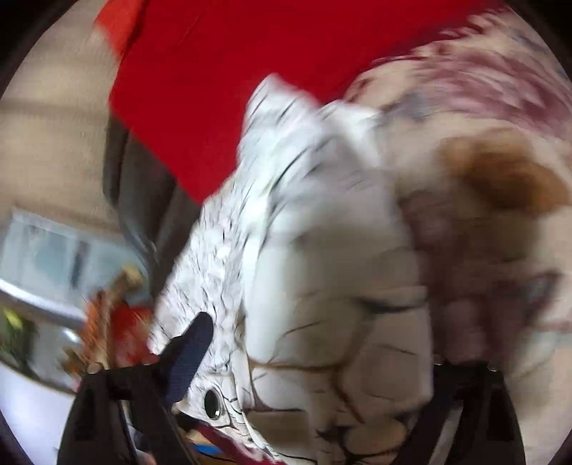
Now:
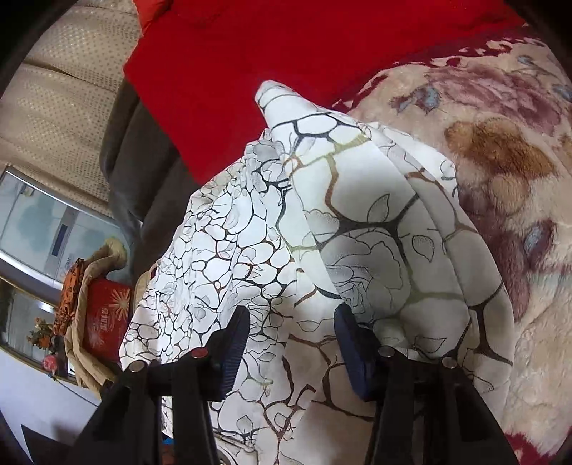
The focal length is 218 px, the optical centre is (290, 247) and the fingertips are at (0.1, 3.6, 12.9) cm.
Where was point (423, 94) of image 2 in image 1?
[413, 101]
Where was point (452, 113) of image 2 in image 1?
[446, 125]
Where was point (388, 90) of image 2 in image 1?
[374, 96]
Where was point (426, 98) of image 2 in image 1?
[416, 106]
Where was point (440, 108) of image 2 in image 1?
[433, 118]
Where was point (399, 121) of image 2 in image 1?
[387, 135]
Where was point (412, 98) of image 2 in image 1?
[401, 106]
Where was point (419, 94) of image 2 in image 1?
[409, 101]
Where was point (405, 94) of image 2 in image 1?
[394, 101]
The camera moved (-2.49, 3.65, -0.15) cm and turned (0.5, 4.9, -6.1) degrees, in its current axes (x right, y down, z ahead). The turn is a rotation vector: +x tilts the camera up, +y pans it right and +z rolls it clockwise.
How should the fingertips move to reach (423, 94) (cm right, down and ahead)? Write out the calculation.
Same point in image 1: (413, 101)
Lens distortion: too large to triangulate
Estimated depth ≈ 14.4 cm
Right of the camera ≈ 13.1 cm
Down from the camera ≈ -15.0 cm
From the fingertips = (right, down, depth) - fingertips = (13.1, -15.0, 14.4) - (0.1, 3.6, 12.9) = (13.0, -18.6, 1.5) cm
Is that point where the fingertips would close? no
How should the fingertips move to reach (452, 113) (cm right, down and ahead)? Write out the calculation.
Same point in image 1: (446, 125)
Lens distortion: too large to triangulate
Estimated depth ≈ 11.8 cm
Right of the camera ≈ 13.5 cm
Down from the camera ≈ -11.1 cm
From the fingertips = (right, down, depth) - fingertips = (13.5, -11.1, 11.8) - (0.1, 3.6, 12.9) = (13.4, -14.7, -1.1) cm
Is that point where the fingertips would close? no
